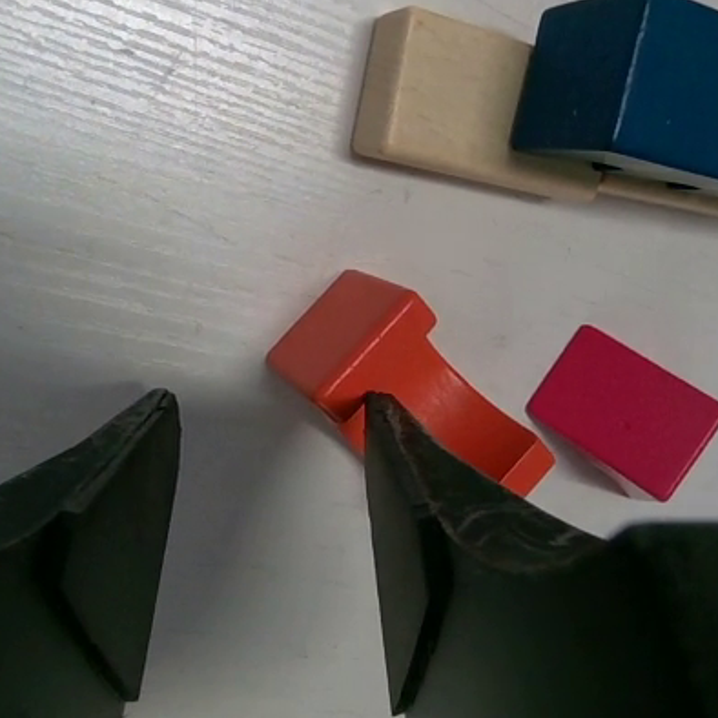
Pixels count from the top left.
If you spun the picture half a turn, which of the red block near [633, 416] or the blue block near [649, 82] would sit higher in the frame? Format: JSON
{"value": "the red block"}
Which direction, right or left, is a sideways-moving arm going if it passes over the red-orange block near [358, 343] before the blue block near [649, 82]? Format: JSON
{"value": "right"}
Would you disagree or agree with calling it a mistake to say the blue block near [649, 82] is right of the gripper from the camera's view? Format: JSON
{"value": "disagree"}
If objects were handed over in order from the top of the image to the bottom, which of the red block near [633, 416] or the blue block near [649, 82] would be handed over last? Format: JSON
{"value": "the red block"}
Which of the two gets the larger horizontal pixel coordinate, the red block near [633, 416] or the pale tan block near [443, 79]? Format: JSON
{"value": "the red block"}
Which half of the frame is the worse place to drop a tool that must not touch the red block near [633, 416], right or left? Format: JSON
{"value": "right"}
